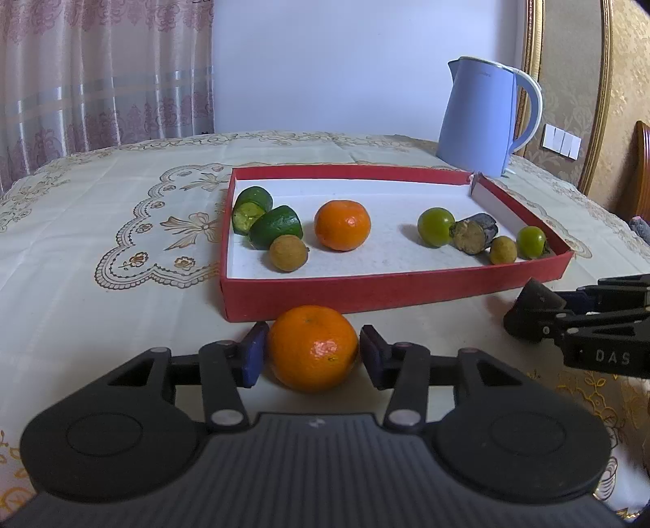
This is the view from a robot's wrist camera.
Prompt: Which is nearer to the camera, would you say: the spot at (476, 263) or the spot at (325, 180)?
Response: The spot at (476, 263).

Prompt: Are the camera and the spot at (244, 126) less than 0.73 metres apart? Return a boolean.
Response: False

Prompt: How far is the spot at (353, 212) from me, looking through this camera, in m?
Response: 0.231 metres.

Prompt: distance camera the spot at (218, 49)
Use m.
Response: 1.018 metres.

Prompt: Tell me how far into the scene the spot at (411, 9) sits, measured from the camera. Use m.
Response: 0.782 metres.

